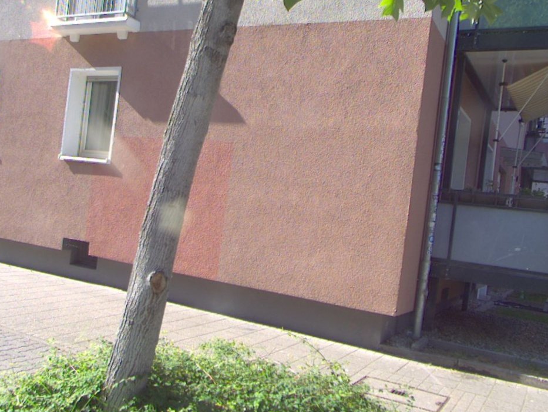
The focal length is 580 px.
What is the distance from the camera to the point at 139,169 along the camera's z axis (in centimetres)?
839

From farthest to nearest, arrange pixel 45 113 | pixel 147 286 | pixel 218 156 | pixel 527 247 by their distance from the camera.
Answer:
1. pixel 45 113
2. pixel 147 286
3. pixel 218 156
4. pixel 527 247

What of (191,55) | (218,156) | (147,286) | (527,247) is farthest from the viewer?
(147,286)

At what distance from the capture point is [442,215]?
7568mm

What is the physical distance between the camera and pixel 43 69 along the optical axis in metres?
9.48

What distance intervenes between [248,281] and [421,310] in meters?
2.18

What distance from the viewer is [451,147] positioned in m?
7.87

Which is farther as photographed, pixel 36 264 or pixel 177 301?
pixel 36 264

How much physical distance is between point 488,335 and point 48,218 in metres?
6.88

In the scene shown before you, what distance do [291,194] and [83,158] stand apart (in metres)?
4.10

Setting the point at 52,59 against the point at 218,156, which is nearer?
the point at 218,156

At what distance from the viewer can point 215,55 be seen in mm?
2272

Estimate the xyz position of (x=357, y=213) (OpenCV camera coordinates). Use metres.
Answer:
(0.97, 0.09, 6.87)

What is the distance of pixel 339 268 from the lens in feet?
22.7

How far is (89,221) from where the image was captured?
8796 mm

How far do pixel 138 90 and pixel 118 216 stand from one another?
1815mm

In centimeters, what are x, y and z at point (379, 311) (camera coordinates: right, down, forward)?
(120, 115, 666)

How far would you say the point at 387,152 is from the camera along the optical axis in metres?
6.76

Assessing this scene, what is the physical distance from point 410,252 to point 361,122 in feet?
5.15

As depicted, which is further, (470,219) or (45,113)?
(45,113)

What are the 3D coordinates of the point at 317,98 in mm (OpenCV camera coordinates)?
(526, -1264, 7204)

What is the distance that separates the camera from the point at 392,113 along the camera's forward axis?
22.2ft

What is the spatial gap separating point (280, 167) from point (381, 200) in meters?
1.37
